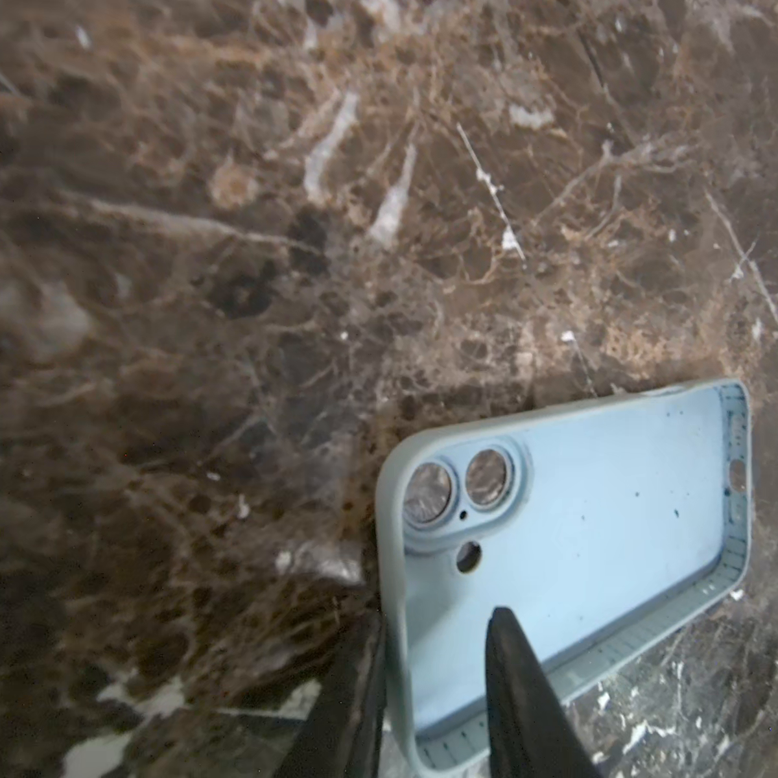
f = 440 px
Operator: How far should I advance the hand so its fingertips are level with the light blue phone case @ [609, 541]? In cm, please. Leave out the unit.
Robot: 4.0
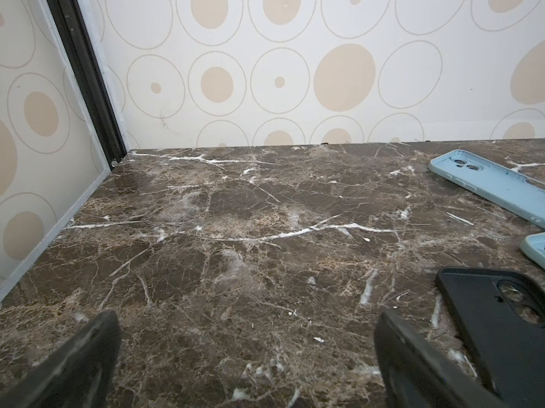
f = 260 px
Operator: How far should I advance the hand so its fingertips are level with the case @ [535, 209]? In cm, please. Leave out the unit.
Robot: 18.5
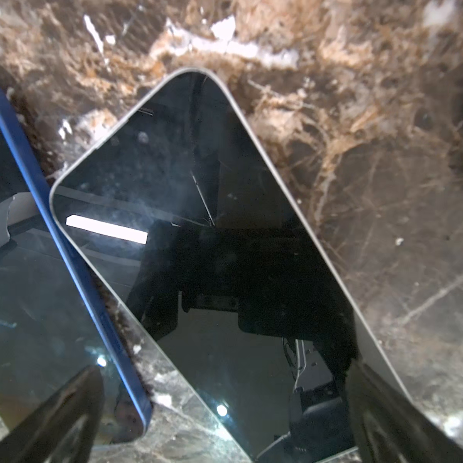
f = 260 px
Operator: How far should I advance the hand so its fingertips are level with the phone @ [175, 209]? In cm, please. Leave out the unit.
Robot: 1.8
